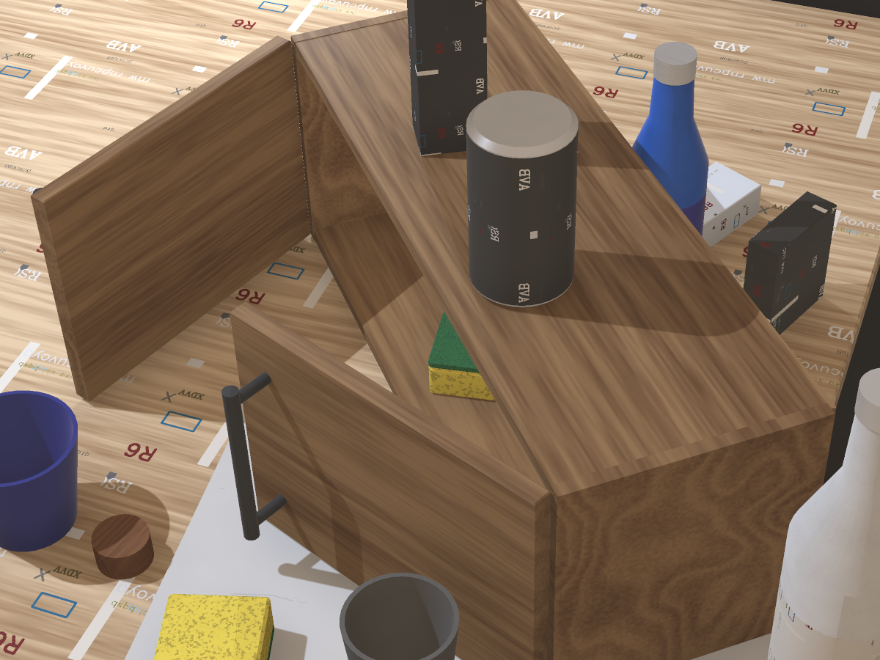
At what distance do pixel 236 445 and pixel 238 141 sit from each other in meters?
0.31

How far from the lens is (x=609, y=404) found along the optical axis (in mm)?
1009

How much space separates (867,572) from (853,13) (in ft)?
2.98

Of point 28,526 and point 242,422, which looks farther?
point 28,526

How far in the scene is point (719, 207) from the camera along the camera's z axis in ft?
4.62

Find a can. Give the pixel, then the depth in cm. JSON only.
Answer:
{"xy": [521, 197], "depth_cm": 101.3}

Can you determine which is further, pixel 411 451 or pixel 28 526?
pixel 28 526

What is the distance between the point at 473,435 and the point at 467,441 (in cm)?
25.8

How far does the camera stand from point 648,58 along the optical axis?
162.9 centimetres

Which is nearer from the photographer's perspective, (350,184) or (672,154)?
(672,154)

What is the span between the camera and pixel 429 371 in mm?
1267

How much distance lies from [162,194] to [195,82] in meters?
0.38

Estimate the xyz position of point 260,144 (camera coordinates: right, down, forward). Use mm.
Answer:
(-138, -143, 1335)

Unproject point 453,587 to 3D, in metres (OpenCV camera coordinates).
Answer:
(0.008, 0.158, 1.065)

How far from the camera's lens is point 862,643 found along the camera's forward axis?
0.93 metres

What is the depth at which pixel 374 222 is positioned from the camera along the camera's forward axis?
1436 mm

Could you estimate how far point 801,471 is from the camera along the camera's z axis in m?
1.02

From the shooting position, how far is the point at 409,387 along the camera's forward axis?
1287mm

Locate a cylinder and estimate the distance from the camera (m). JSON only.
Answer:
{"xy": [122, 546], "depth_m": 1.164}
